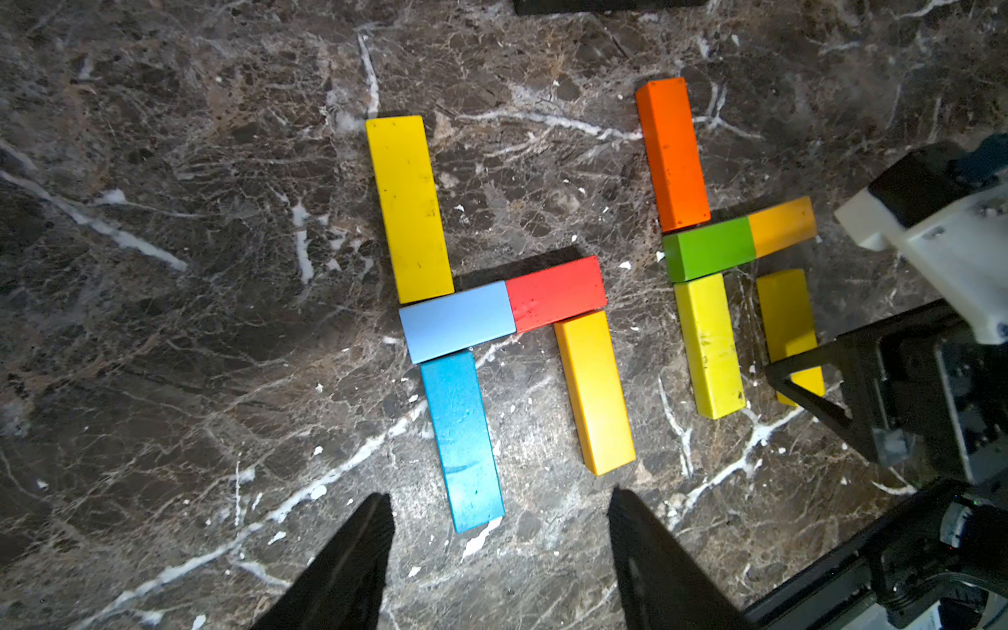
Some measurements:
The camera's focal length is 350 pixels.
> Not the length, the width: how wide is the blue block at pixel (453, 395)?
0.028 m
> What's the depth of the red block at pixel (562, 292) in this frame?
0.208 m
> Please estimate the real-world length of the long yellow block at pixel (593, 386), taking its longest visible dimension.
0.091 m
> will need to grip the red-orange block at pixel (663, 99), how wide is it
0.033 m
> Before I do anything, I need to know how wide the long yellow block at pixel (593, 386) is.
0.032 m
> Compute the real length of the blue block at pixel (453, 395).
0.090 m
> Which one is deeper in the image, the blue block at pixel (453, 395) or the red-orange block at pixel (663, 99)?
The red-orange block
